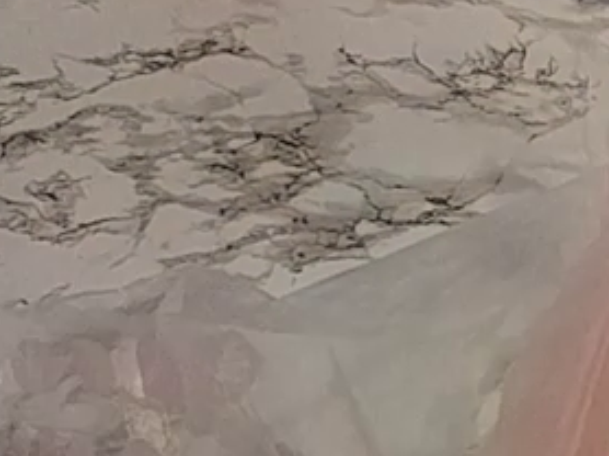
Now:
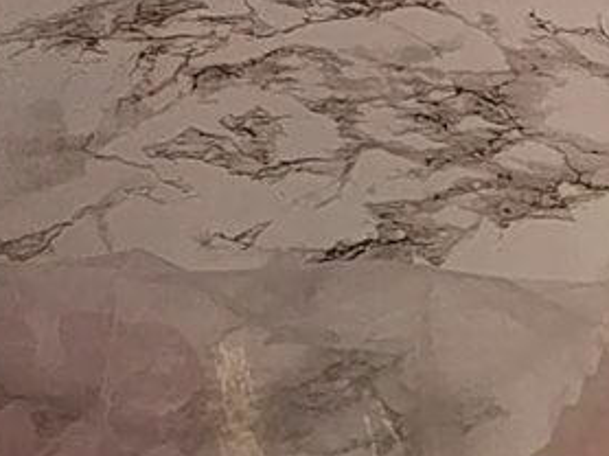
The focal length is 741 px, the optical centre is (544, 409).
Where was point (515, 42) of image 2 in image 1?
[321, 81]
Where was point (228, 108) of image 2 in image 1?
[33, 174]
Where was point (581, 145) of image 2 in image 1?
[384, 181]
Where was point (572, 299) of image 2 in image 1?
[366, 339]
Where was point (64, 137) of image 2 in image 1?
out of view
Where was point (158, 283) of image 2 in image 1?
out of view
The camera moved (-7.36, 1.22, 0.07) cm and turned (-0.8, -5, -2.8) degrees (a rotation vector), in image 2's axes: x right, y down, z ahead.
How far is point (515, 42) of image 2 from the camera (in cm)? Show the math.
Match in image 1: (321, 81)
Lens distortion: too large to triangulate
Depth ~ 41.9 cm
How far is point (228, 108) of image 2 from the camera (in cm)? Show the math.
Match in image 1: (33, 174)
Lens distortion: too large to triangulate
Depth ~ 32.8 cm
